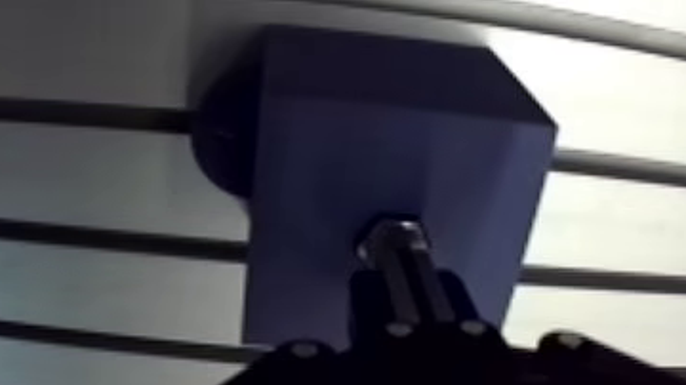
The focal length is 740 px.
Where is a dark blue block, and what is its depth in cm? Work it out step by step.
Pixel: (408, 132)
Edges: (252, 185), (540, 194)
Size in pixels = √((540 - 252)² + (194 - 185)²) = 288 px
True size ≈ 7.4 cm
Distance from the camera = focal length · true size / size in pixels = 740 · 7.4 / 288 = 19.0 cm
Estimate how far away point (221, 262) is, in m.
0.28
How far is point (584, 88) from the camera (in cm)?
23.7
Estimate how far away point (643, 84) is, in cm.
23.6
